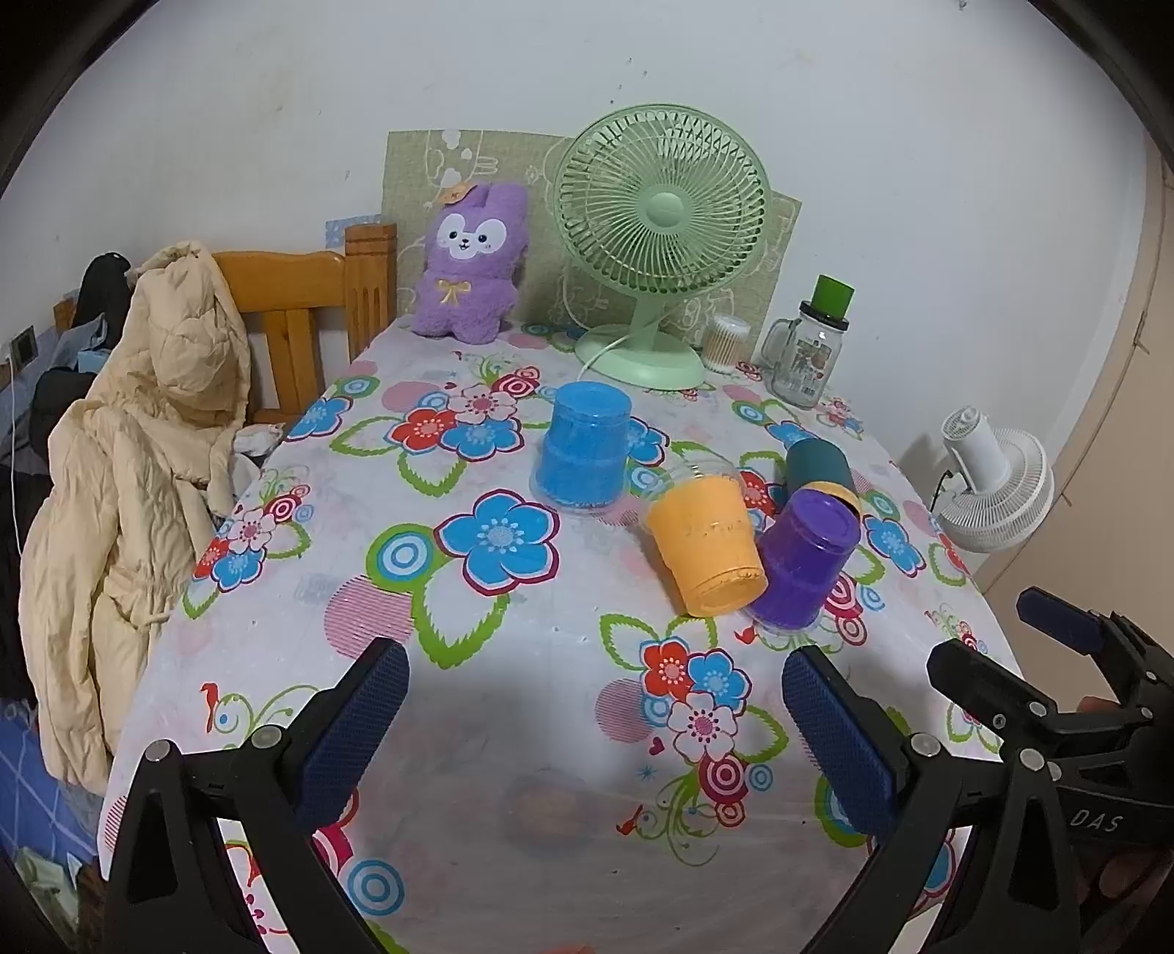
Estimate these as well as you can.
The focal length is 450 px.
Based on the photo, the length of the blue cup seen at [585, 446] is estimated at 9.5 centimeters.
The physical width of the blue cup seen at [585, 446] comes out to 6.2 centimeters.
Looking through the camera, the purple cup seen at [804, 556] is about 25.2 centimeters away.
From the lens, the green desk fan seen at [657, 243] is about 37.9 centimeters away.
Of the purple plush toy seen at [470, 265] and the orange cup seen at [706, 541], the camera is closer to the orange cup.
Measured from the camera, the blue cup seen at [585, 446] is 30.5 centimeters away.
